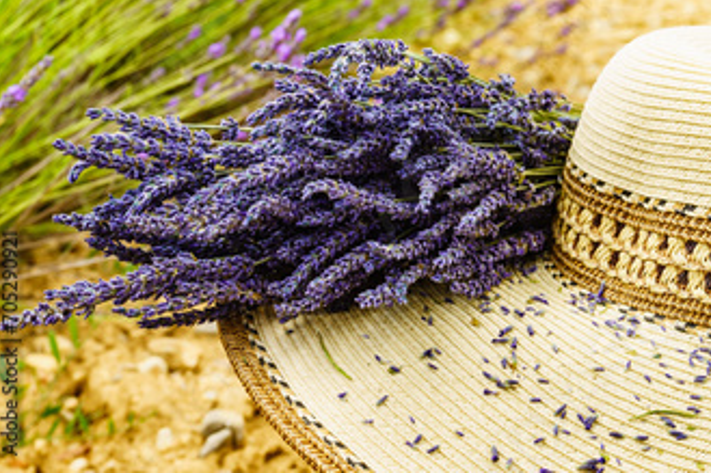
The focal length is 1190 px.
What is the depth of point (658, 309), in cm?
50.4
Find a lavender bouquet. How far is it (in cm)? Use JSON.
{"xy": [323, 191], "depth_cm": 47.6}
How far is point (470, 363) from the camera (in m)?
0.486
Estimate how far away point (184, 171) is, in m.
0.503
